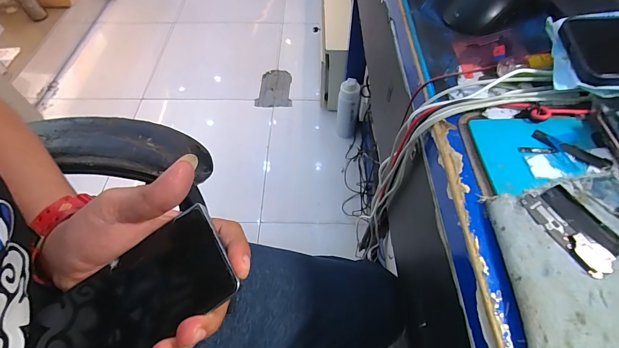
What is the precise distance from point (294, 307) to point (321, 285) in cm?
7.1

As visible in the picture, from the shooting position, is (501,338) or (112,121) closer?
(501,338)

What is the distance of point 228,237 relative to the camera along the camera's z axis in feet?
0.714

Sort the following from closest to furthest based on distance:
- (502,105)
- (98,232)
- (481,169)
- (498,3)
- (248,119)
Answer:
(98,232) → (481,169) → (502,105) → (498,3) → (248,119)

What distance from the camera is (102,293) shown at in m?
0.257

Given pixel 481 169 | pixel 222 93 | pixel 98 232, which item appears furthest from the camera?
pixel 222 93

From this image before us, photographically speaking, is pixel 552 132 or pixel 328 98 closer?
pixel 552 132

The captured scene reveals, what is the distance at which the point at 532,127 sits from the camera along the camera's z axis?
29.2 cm

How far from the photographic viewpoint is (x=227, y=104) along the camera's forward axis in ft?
5.231

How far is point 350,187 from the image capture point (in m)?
1.173

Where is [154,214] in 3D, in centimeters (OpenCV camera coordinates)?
(-9.6, 2.6, 19.8)

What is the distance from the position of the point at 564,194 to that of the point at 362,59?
0.917 meters

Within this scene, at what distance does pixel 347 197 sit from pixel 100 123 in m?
0.884

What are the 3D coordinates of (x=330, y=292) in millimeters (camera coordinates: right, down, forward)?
(30, 170, 452)

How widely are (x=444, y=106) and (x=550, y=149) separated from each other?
0.317 feet

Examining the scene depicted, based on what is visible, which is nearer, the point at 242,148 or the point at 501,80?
the point at 501,80

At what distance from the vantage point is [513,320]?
0.210m

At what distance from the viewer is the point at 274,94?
4.918ft

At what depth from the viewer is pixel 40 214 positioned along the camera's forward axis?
0.237 meters

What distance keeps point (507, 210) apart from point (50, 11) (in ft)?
7.646

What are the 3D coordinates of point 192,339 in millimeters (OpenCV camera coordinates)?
(-68, 96, 184)

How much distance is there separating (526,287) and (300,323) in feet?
0.874

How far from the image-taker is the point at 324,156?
156.1 cm
